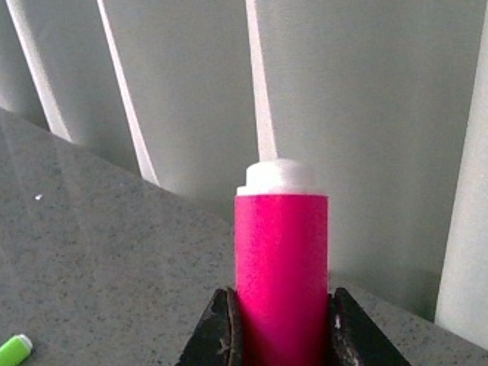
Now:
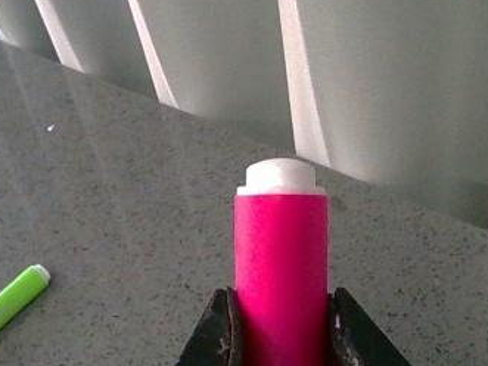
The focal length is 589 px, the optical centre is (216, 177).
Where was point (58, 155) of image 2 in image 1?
[44, 225]
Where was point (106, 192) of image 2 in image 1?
[89, 265]
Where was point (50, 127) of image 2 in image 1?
[38, 196]
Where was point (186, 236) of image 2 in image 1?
[161, 313]
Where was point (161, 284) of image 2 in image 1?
[135, 358]
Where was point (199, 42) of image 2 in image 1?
[182, 130]
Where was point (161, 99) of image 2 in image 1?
[144, 176]
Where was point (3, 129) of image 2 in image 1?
out of view
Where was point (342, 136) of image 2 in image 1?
hidden
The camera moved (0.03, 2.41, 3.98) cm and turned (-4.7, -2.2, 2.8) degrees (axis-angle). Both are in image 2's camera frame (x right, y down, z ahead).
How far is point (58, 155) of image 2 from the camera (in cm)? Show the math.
Same point in image 1: (44, 225)
Lens distortion: small
With the camera's turn undone = (44, 225) rotated by (4.7, 2.2, -2.8) degrees = (70, 184)
Disparity in y = 184 - 155 = 29 px
Pixels from centre = 184 - 177 = 7 px
Depth = (focal length · move down - pixels from centre · move ahead) / disparity = (589 · 2.41 - 7 · 3.98) / 29 = (1419.49 - 27.86) / 29 = 1391.63 / 29 = 48.0 cm
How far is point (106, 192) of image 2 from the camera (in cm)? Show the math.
Same point in image 1: (89, 265)
Lens distortion: small
With the camera's turn undone = (89, 265) rotated by (4.7, 2.2, -2.8) degrees = (117, 221)
Disparity in y = 221 - 192 = 29 px
Pixels from centre = 221 - 177 = 44 px
Depth = (focal length · move down - pixels from centre · move ahead) / disparity = (589 · 2.41 - 44 · 3.98) / 29 = (1419.49 - 175.12) / 29 = 1244.37 / 29 = 42.9 cm
